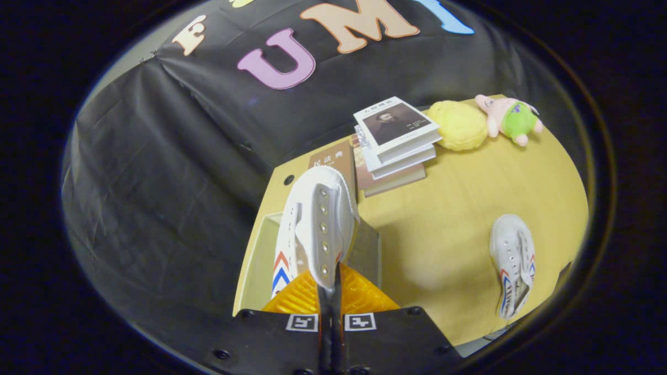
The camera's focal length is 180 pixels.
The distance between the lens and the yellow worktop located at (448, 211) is 328 mm.
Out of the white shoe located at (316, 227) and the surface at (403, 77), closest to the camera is the white shoe located at (316, 227).
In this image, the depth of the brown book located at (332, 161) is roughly 581 mm.
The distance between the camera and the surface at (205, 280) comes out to 564 mm.
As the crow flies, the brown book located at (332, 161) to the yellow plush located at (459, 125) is 401 mm.
